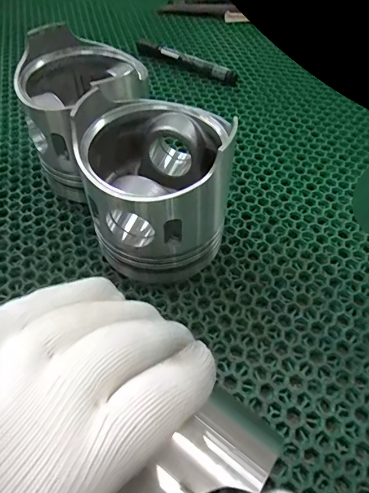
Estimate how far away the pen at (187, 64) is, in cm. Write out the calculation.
Edges: (136, 44), (237, 80)
True size parallel to the image plane ≈ 13.6 cm
Size in the image = √((237 - 136)² + (80 - 44)²) = 107 px
Focal length ≈ 390 px
Distance from the camera = focal length · true size / size in the image = 390 · 13.6 / 107 = 49.6 cm
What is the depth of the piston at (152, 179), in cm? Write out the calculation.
Edges: (153, 99), (153, 282)
True size parallel to the image plane ≈ 13.4 cm
Size in the image = 282 - 99 = 183 px
Distance from the camera = focal length · true size / size in the image = 390 · 13.4 / 183 = 28.6 cm
